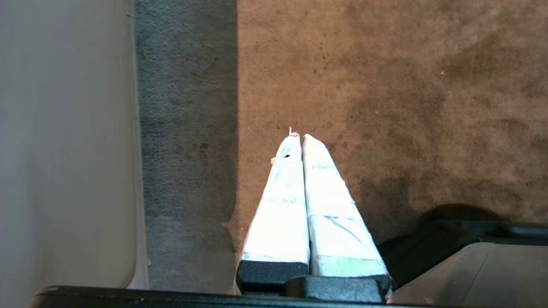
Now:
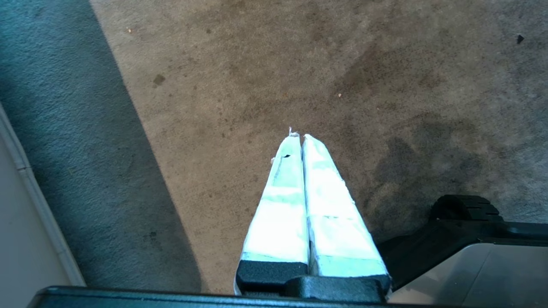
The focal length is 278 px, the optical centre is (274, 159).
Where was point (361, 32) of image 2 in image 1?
[488, 19]
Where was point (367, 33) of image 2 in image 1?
[493, 22]
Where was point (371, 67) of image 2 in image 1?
[482, 57]
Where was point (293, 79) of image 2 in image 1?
[404, 40]
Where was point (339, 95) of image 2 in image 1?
[441, 72]
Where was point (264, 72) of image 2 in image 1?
[379, 24]
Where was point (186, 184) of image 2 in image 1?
[258, 106]
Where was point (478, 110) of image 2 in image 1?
out of view
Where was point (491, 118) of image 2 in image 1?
out of view
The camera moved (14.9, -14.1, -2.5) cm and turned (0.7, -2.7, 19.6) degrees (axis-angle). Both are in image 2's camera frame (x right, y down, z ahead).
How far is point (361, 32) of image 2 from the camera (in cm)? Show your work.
Same point in image 1: (488, 19)
Lens distortion: small
With the camera's turn undone = (488, 19) rotated by (-0.7, 2.7, -19.6) degrees = (446, -49)
Disparity in x = 446 − 361 = 85 px
Pixels from centre = 446 − 274 = 172 px
Depth = (focal length × move right − pixels from centre × move ahead) / disparity = (278 × 14.9 − 172 × (-2.5)) / 85 = (4142.2 − (-430)) / 85 = 4572.2 / 85 = 53.8 cm
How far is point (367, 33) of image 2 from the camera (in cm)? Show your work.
Same point in image 1: (493, 22)
Lens distortion: small
With the camera's turn undone = (493, 22) rotated by (-0.7, 2.7, -19.6) degrees = (452, -48)
Disparity in x = 452 − 367 = 85 px
Pixels from centre = 452 − 274 = 178 px
Depth = (focal length × move right − pixels from centre × move ahead) / disparity = (278 × 14.9 − 178 × (-2.5)) / 85 = (4142.2 − (-445)) / 85 = 4587.2 / 85 = 54.0 cm
